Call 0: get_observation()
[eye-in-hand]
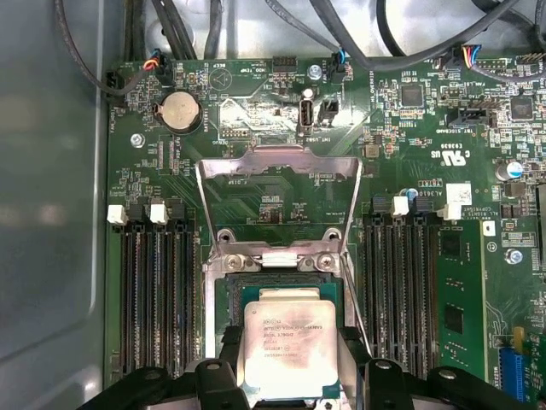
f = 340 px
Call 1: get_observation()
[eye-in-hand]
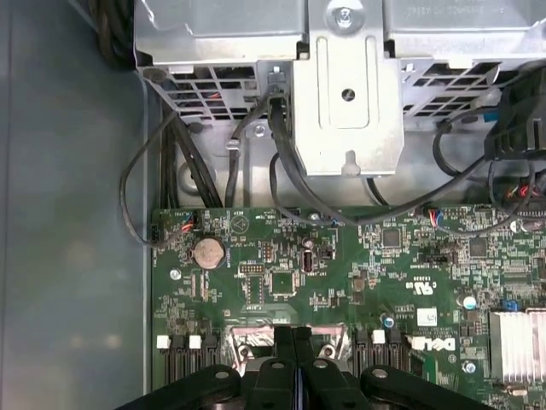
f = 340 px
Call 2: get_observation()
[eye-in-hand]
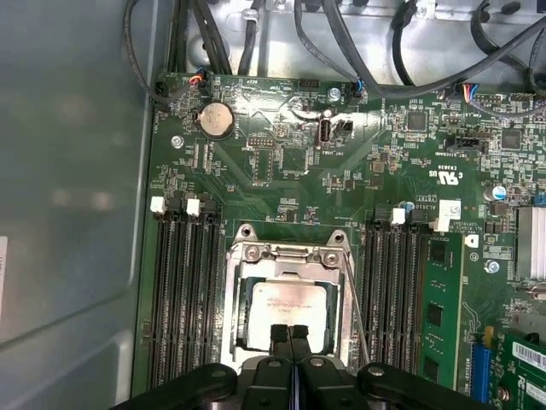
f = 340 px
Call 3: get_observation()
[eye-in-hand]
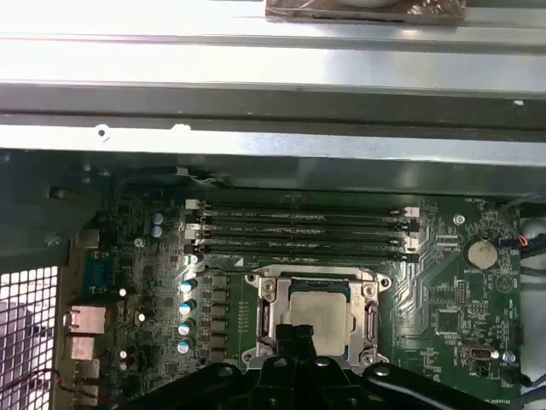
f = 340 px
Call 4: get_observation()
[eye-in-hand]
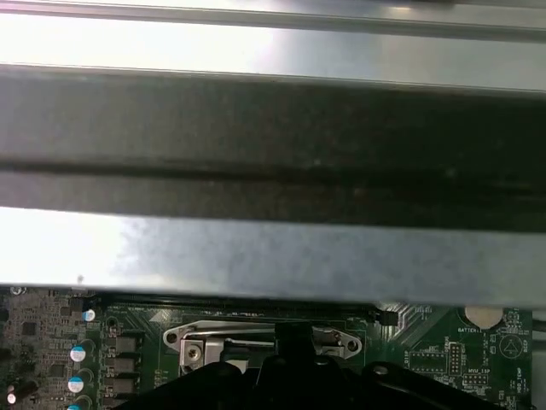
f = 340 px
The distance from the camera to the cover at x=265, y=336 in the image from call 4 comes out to 0.172 m.
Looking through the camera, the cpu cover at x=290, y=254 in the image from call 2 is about 0.198 m away.
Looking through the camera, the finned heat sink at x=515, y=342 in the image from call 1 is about 0.213 m away.
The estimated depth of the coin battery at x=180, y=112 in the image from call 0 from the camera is 0.175 m.
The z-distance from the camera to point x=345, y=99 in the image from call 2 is 0.208 m.
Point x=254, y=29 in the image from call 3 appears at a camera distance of 0.274 m.
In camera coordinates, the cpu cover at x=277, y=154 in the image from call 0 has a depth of 0.177 m.
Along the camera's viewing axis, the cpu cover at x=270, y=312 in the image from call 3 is 0.232 m out.
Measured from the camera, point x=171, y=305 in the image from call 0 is 0.171 m away.
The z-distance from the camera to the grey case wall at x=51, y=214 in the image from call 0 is 0.138 m.
